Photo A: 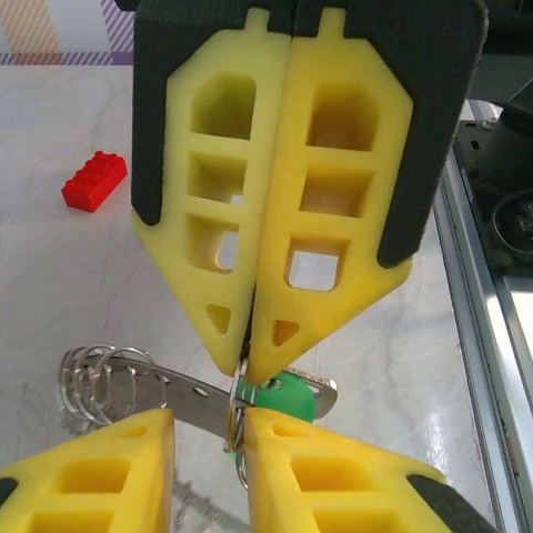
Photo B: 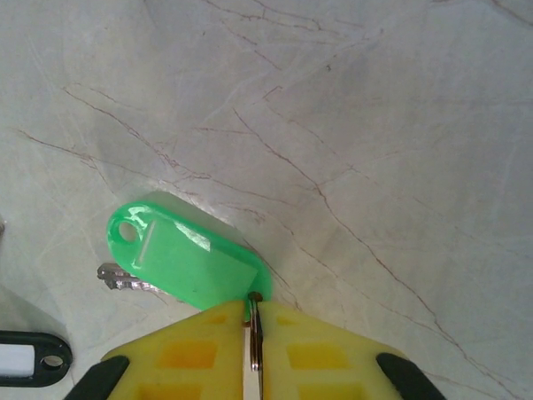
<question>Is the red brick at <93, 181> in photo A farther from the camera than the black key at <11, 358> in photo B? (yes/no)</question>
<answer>Yes</answer>
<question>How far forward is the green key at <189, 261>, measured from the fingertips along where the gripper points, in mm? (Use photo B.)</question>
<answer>9</answer>
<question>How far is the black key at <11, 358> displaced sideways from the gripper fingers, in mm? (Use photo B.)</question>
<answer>81 left</answer>
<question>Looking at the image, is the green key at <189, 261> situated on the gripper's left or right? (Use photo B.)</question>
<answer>left</answer>
